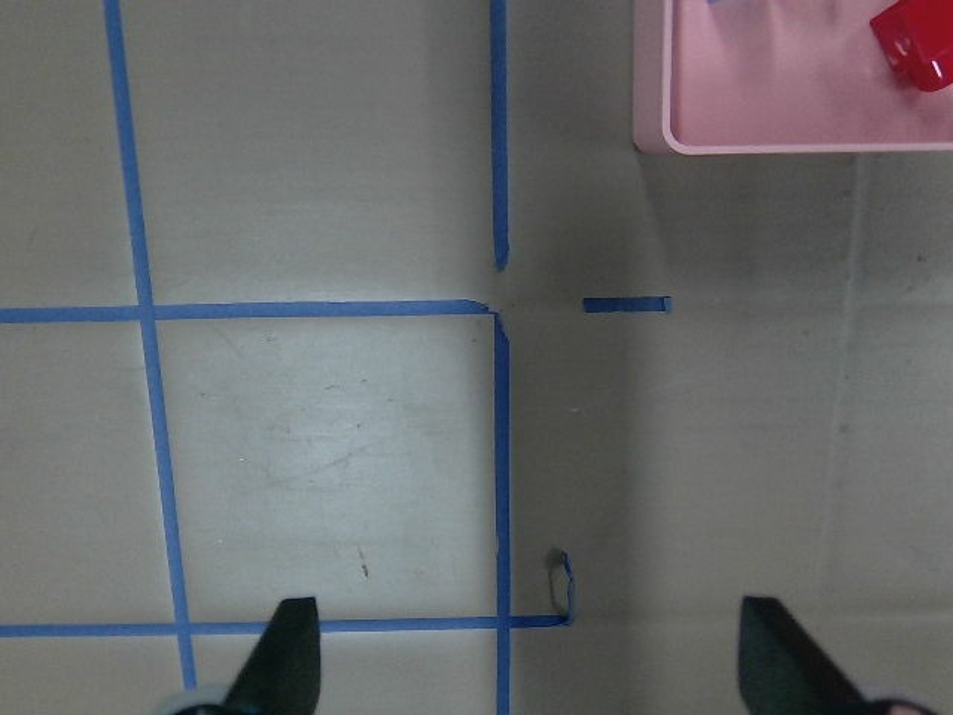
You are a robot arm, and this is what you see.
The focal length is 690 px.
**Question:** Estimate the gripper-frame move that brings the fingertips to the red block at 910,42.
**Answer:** Right: 25.1 centimetres, up: 22.2 centimetres, forward: 29.2 centimetres.

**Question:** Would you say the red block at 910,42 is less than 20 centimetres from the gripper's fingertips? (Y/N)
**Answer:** N.

